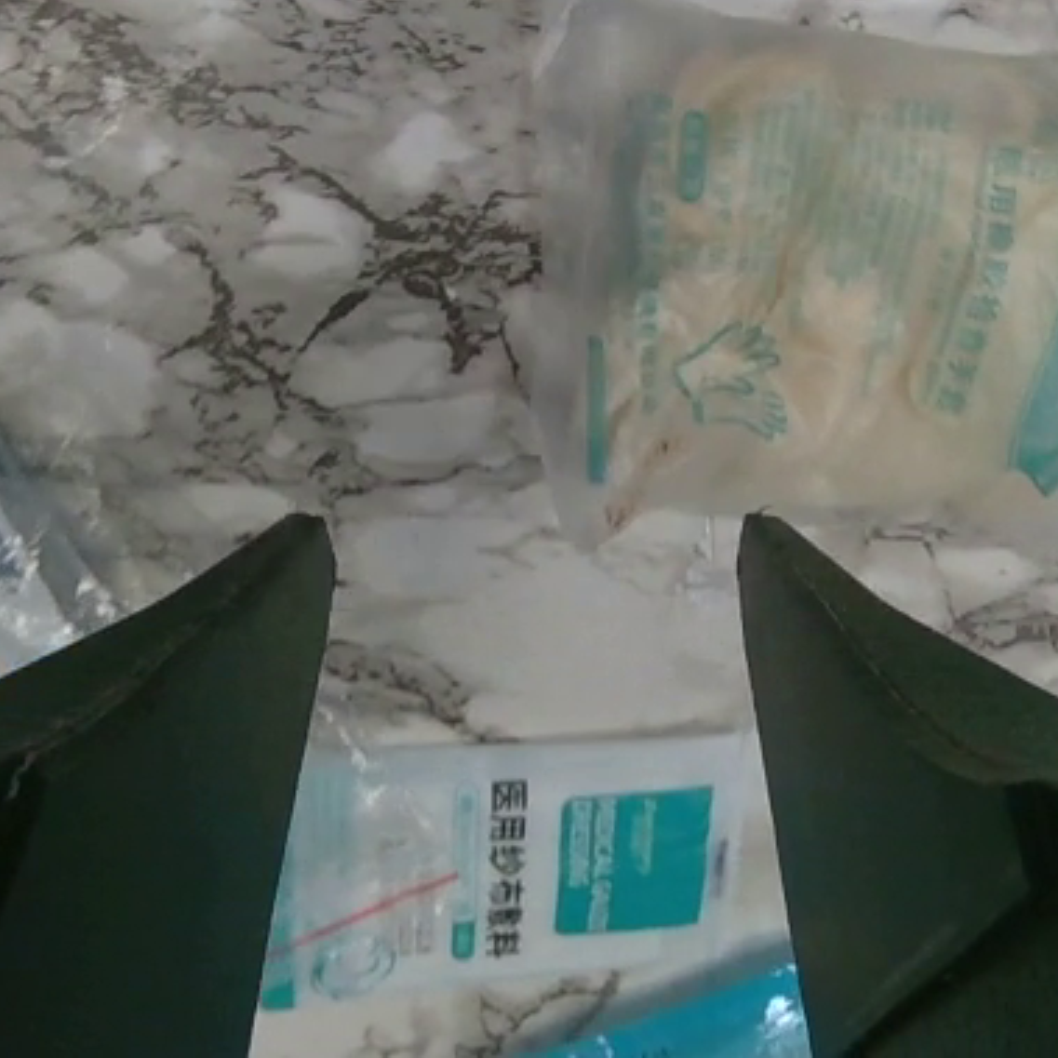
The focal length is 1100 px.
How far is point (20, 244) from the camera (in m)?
0.18
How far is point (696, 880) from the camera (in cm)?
23.4
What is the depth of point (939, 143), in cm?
18.1
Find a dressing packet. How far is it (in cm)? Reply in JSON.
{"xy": [858, 269], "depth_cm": 18.7}
